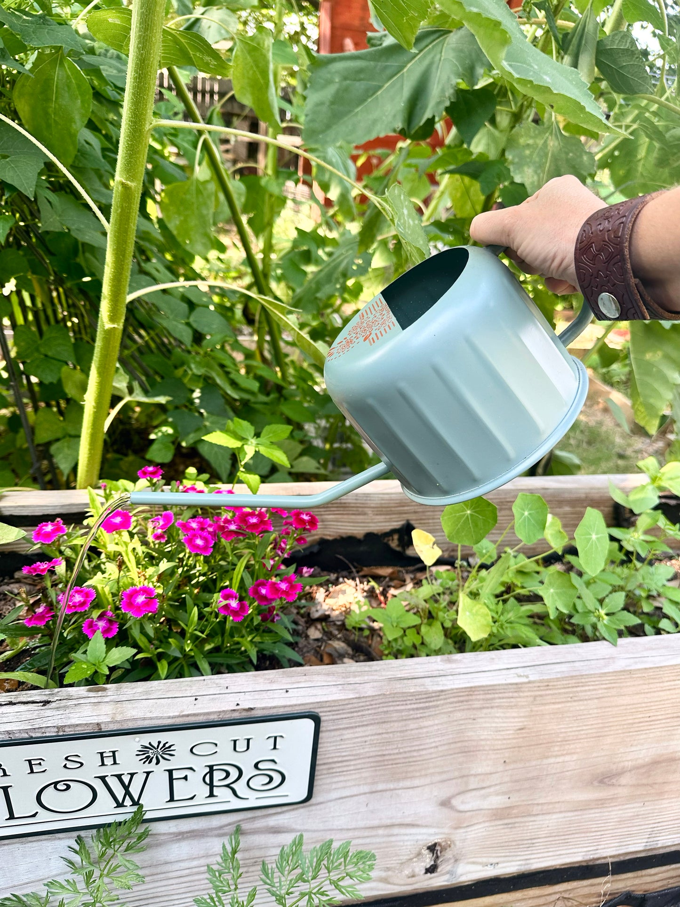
* **distance camera to the point at (533, 136):** 24.7 inches.
* **excess range of the green leaf at (388, 86) relative to the watering can handle at (577, 320):** 5.0 inches.
* **depth at the mint green watering can at (443, 384):** 16.6 inches.
* **estimated depth of the point at (638, 224):** 16.7 inches.
* **camera proximity the thick green stem at (236, 213) vs the watering can spout:** The watering can spout.
* **the point at (208, 573) vs the point at (465, 329) nearer:** The point at (465, 329).
